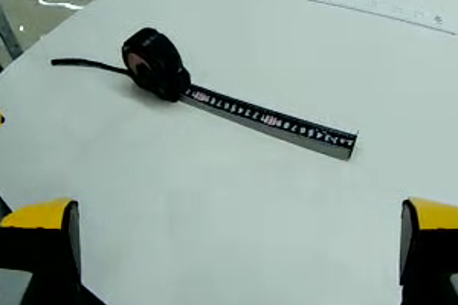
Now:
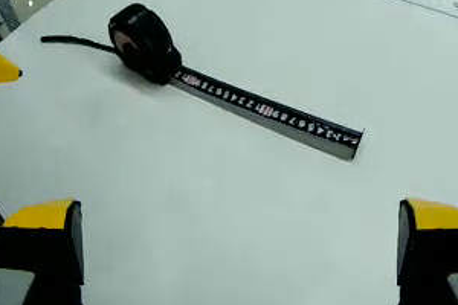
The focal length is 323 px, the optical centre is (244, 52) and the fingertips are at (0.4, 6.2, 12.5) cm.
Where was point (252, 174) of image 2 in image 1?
[260, 177]
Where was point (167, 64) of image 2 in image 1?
[177, 83]
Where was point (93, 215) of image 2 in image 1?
[105, 221]
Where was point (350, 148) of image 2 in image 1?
[346, 149]
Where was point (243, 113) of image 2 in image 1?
[249, 124]
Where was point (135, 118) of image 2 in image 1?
[145, 131]
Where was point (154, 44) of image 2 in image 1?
[167, 65]
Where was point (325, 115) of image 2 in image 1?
[323, 121]
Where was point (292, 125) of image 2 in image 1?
[294, 132]
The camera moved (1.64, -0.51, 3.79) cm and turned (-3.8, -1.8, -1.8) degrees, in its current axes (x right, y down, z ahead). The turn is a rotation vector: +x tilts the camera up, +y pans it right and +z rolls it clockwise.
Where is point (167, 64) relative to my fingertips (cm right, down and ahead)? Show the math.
In image 1: (177, 83)
Lens distortion: small
With the camera's turn undone = (177, 83) rotated by (3.8, 1.8, 1.8) degrees = (187, 59)
Parallax in x = 187 - 167 = 20 px
Pixels from centre = 187 - 244 = -57 px
Depth = (focal length · move right - pixels from centre · move ahead) / parallax = (323 · 1.64 - (-57) · 3.79) / 20 = (529.72 - (-216.03)) / 20 = 745.75 / 20 = 37.3 cm
Right of the camera ≈ -9.2 cm
Down from the camera ≈ 1.5 cm
From the fingertips = (right, down, depth) - fingertips = (-9.2, 1.5, 37.3) - (0.4, 6.2, 12.5) = (-9.6, -4.7, 24.8) cm
Between the fingers? no
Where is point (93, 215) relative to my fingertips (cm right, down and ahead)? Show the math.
In image 1: (105, 221)
Lens distortion: too large to triangulate
Estimated depth ≈ 25.8 cm
Right of the camera ≈ -14.5 cm
Down from the camera ≈ 15.8 cm
From the fingertips = (right, down, depth) - fingertips = (-14.5, 15.8, 25.8) - (0.4, 6.2, 12.5) = (-14.9, 9.6, 13.3) cm
Between the fingers? no
